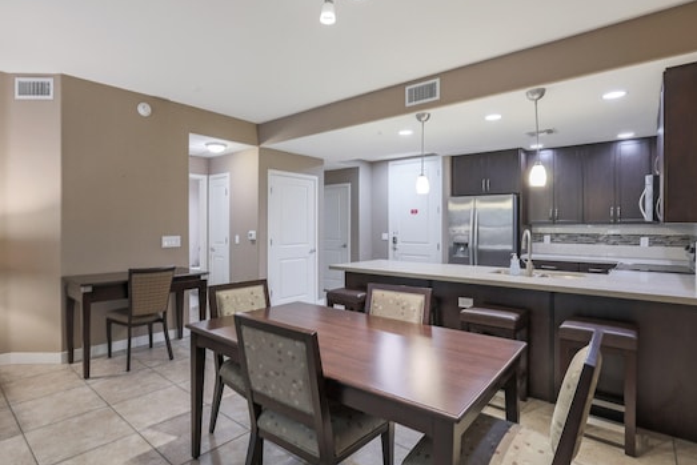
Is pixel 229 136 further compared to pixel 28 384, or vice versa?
pixel 229 136

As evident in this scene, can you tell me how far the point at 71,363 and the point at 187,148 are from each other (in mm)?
2542

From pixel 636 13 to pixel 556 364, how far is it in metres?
2.48

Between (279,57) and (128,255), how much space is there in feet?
8.42

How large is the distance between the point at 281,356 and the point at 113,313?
2.80m

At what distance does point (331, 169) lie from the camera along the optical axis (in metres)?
7.30

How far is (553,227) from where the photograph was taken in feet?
19.1

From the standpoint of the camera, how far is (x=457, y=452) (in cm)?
127

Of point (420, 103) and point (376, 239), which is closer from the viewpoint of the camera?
point (420, 103)

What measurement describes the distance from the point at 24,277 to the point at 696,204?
5.35 m

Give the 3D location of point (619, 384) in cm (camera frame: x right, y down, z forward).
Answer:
(186, 105, 281)

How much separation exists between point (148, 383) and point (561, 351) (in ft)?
10.3

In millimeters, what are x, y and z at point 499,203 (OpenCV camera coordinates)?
(2140, -427, 5652)

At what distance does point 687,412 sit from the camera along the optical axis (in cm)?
256

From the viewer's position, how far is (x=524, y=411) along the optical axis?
2856 mm

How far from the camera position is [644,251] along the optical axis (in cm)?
524

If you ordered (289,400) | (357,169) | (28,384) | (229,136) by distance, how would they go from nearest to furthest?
1. (289,400)
2. (28,384)
3. (229,136)
4. (357,169)

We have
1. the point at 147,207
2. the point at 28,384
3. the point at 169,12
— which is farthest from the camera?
the point at 147,207

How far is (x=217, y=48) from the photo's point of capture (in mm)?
2939

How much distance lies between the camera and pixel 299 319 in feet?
7.74

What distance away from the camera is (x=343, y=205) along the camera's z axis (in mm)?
7220

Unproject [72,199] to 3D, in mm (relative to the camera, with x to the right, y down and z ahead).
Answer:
(-2666, -323, 3473)
